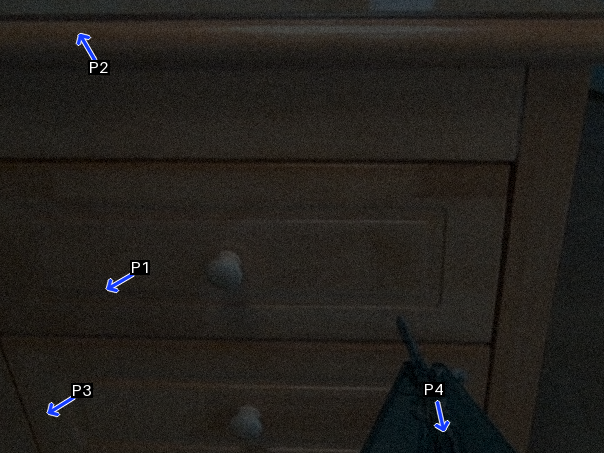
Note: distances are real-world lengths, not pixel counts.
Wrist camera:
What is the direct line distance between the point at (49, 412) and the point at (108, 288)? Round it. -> About 15 cm
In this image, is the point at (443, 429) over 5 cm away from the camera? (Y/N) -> Y
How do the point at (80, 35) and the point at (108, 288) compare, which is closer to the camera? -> The point at (80, 35)
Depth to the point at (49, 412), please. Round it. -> About 58 cm
